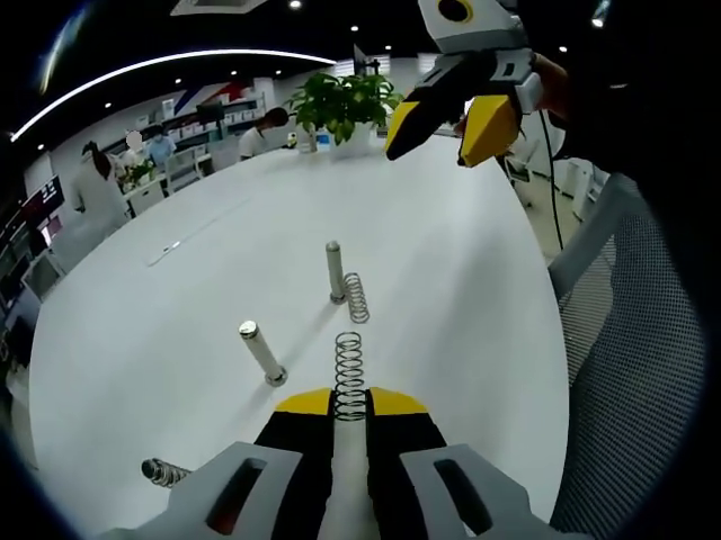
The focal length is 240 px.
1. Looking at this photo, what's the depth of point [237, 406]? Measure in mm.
It's 140 mm away.
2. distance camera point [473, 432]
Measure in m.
Close to 0.117 m.
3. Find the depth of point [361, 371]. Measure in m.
About 0.162 m from the camera.
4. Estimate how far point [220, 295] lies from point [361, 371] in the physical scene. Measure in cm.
They're about 17.8 cm apart.
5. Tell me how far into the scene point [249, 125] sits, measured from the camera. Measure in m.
4.579 m.
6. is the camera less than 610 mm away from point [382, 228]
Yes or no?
yes
